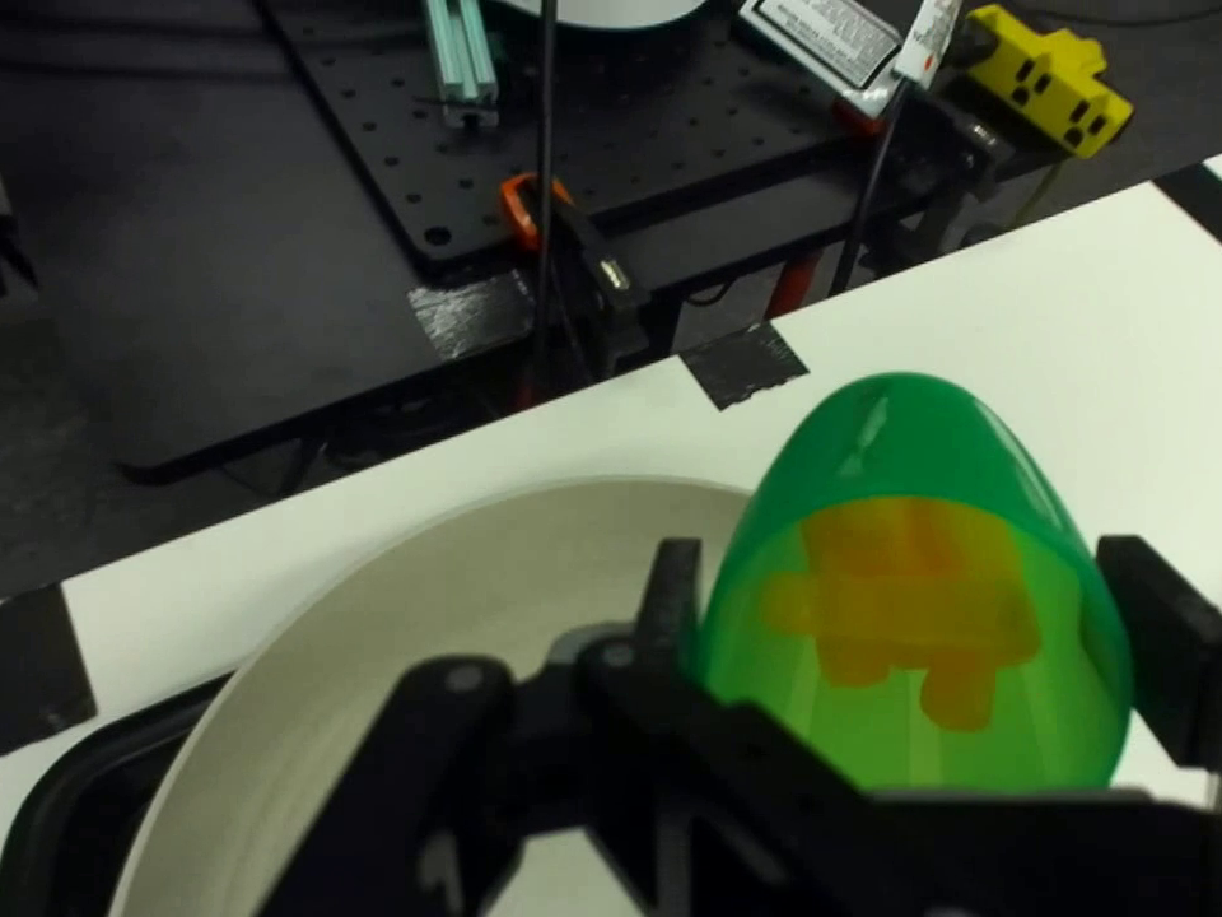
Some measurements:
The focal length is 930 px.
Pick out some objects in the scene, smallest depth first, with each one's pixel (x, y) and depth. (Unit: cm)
white round plate: [503, 578]; 29.3 cm
orange black clamp: [616, 284]; 36.5 cm
black perforated metal board: [665, 120]; 46.5 cm
yellow power outlet adapter: [1052, 79]; 52.1 cm

